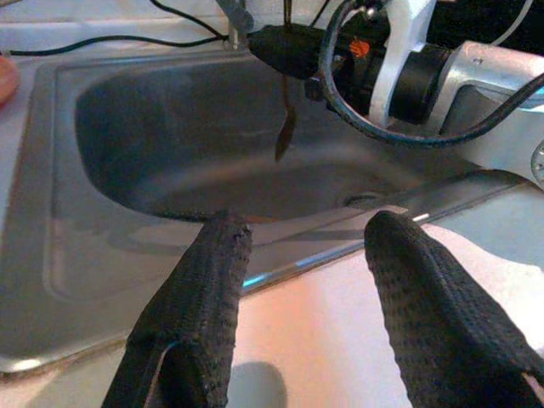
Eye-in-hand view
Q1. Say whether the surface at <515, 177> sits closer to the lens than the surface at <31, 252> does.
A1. No

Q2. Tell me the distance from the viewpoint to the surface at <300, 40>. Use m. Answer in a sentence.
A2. The depth is 0.229 m.

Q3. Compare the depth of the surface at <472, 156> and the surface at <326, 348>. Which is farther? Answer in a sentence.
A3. The surface at <472, 156>, it's more distant.

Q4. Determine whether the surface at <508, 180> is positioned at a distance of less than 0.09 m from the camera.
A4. No

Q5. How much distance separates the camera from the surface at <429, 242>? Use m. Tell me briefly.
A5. Estimated at 0.080 m.

